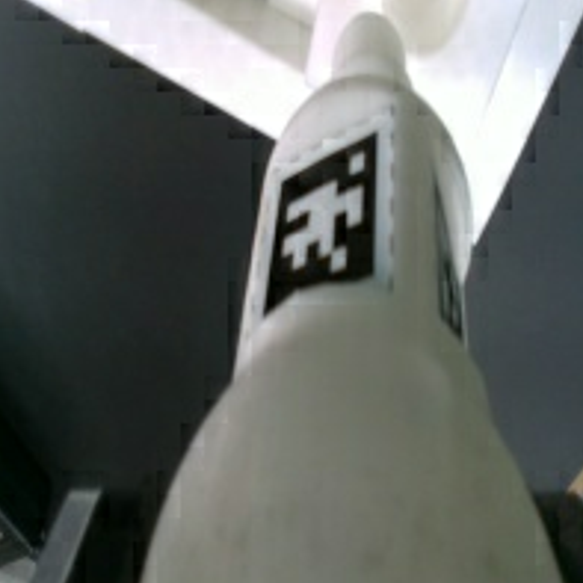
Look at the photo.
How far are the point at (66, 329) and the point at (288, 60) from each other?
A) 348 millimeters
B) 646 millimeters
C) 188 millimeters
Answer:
C)
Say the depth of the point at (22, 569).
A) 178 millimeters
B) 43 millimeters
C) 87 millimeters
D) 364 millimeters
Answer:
D)
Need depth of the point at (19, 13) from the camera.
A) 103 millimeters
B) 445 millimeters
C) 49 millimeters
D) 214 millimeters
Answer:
D)
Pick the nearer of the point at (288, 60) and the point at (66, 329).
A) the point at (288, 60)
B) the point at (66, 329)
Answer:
A)
